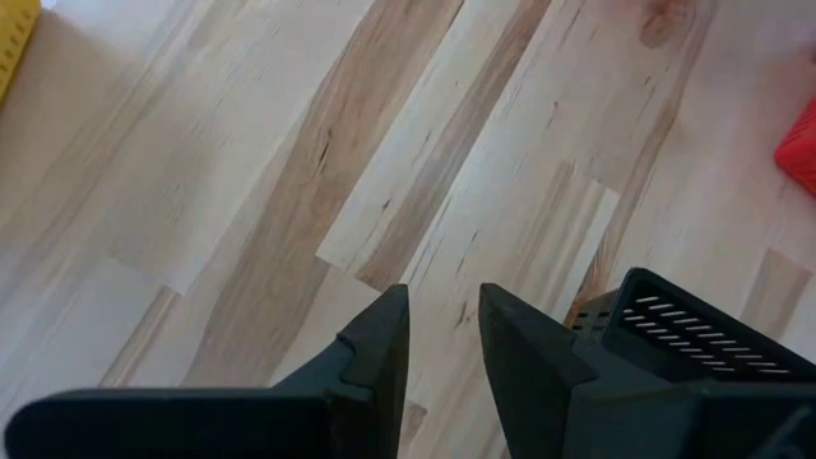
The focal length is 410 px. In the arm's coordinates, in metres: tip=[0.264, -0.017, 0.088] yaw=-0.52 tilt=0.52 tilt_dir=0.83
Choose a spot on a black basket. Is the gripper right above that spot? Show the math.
Black basket: pixel (655, 325)
Where the gripper would land: (406, 302)
Offset right in the image ≈ 0.121 m
Offset up in the image ≈ -0.012 m
Image right, in the arm's axes = (cos(yaw), sin(yaw)) = (cos(-0.52), sin(-0.52)) = (0.868, -0.497)
Image up, in the arm's axes = (-sin(yaw), cos(yaw)) = (0.497, 0.868)
Move = offset right × image right + offset up × image up = 0.121 × (0.868, -0.497) + (-0.012) × (0.497, 0.868) = (0.099, -0.071) m
Target = tip + move = (0.264, -0.017) + (0.099, -0.071) = (0.363, -0.088) m
Length of the move = √(0.099² + (-0.071)²) = 0.122 m
Lined up (within 0.02 m)? 0.122 ≥ 0.02, so no
